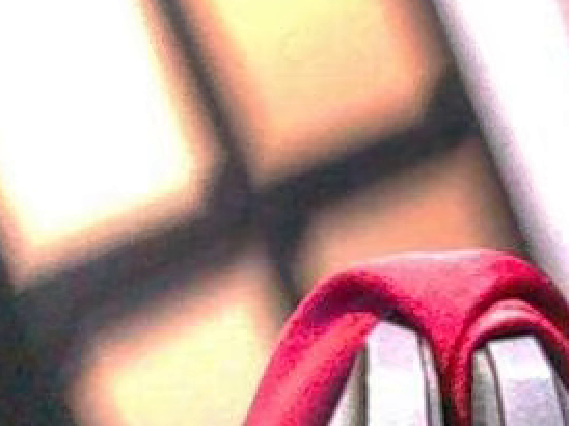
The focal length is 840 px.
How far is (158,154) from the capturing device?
2.938ft

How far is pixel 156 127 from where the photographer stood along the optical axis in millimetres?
891

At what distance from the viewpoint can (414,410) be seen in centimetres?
7.8

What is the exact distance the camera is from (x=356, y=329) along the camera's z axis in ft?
0.317

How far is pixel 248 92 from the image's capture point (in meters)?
0.978

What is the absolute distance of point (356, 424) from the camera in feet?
0.262

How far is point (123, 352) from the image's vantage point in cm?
84.1

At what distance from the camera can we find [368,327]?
96mm
